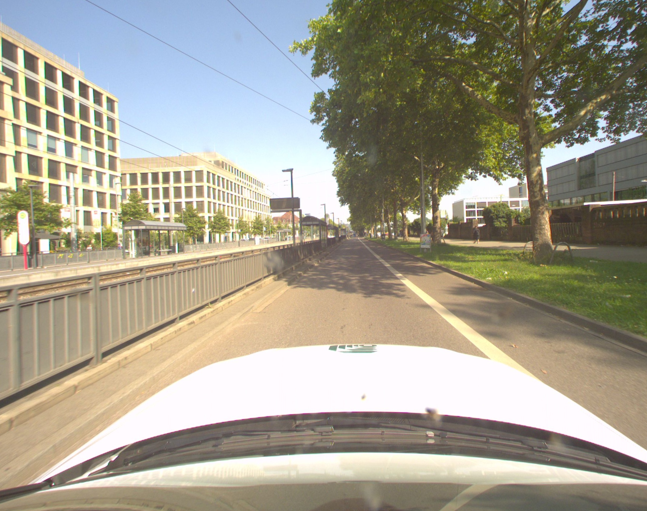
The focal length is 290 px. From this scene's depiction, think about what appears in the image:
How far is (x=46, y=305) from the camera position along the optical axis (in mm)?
6299

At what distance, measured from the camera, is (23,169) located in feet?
147

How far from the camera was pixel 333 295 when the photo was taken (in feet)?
24.2

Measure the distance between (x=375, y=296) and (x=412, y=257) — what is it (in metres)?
10.1

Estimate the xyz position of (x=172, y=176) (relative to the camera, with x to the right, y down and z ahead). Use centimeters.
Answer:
(-3671, -1947, 7437)

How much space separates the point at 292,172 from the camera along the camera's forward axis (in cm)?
1481

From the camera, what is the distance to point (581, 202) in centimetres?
1926

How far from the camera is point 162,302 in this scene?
14.7 ft

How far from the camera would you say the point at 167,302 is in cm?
462

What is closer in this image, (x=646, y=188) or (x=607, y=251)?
(x=607, y=251)

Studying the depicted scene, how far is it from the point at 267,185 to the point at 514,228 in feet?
81.3

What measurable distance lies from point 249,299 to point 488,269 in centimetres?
736

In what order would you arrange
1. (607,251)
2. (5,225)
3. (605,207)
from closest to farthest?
(607,251)
(605,207)
(5,225)

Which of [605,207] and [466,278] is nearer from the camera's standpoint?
[466,278]

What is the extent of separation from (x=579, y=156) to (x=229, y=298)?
80577mm

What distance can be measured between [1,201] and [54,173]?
20.5 m

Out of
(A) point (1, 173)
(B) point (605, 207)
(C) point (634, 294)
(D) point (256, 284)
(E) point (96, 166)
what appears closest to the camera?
(C) point (634, 294)

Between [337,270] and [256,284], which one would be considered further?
[337,270]

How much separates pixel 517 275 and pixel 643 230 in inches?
529

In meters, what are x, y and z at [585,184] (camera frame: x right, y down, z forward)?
(56.24, -14.96, 57.16)

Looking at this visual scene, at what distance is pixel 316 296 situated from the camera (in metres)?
7.43

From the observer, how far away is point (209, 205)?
7613 cm

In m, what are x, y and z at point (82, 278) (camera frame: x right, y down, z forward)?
(-11.07, 0.97, 14.78)
